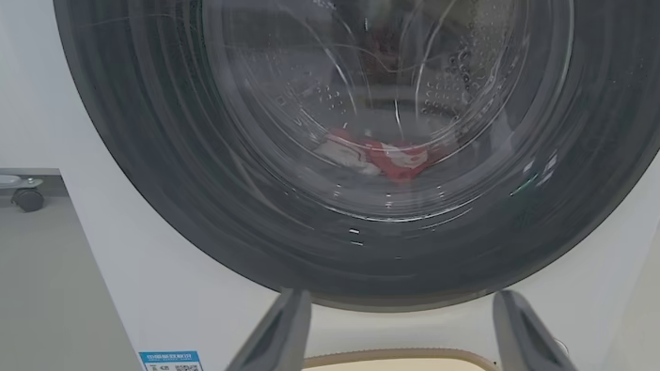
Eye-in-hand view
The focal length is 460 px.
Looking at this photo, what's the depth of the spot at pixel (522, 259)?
approx. 0.382 m
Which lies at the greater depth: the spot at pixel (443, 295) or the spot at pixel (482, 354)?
the spot at pixel (482, 354)
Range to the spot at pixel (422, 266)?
approx. 0.400 m
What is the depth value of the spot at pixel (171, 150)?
approx. 0.375 m
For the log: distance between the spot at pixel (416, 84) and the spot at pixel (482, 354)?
approx. 0.311 m
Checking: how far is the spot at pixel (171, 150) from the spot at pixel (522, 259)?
approx. 0.304 m
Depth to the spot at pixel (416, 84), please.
approx. 0.419 m
